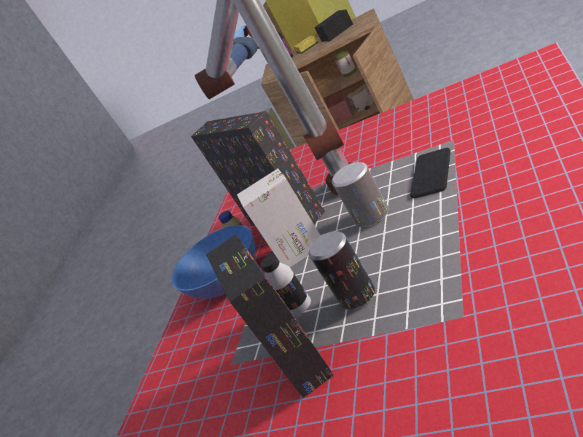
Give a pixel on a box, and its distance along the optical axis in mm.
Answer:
[268,316], 772 mm

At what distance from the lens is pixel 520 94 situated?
4.008 ft

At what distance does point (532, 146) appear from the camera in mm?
1052

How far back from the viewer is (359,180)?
1.054 metres

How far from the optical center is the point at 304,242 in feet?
3.676

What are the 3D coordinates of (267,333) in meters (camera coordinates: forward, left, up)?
(0.781, 0.033, -0.157)

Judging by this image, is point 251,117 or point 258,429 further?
point 251,117

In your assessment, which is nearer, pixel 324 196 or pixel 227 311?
pixel 227 311

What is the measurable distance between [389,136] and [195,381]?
0.730 meters

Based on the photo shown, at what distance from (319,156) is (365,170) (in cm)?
17.6

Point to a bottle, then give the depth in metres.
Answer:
[286,285], 0.971 metres

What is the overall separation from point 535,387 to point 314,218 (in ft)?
2.058

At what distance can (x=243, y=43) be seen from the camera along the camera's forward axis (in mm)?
1353

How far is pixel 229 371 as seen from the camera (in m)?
0.975

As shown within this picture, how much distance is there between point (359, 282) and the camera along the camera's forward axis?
2.997ft

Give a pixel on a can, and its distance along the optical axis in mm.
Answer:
(360, 194), 1066 mm

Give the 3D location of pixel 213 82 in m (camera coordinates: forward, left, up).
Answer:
(1.236, 0.168, 0.295)

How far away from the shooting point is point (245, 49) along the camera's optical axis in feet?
4.434

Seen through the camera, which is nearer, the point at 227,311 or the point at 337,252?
the point at 337,252

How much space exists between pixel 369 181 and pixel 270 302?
0.393 metres
